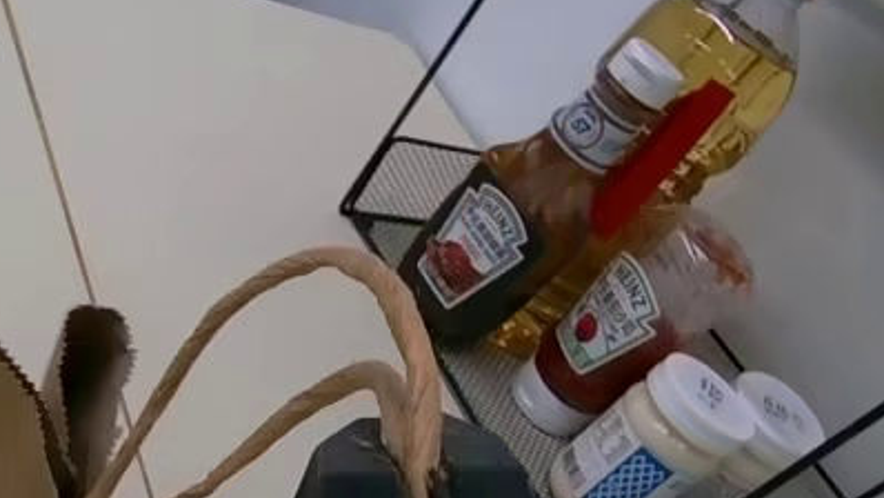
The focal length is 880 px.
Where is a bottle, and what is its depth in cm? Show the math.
Position in the image: (509, 225)
Opposite edges: (501, 148), (585, 233)
Span in pixels = √((585 - 501)² + (233 - 148)²) = 120 px
Real span ≈ 7.0 cm
Depth = focal length × real span / span in pixels = 880 × 7.0 / 120 = 51.3 cm
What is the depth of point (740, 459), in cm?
46.3
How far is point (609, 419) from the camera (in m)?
0.482
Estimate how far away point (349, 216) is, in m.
0.601
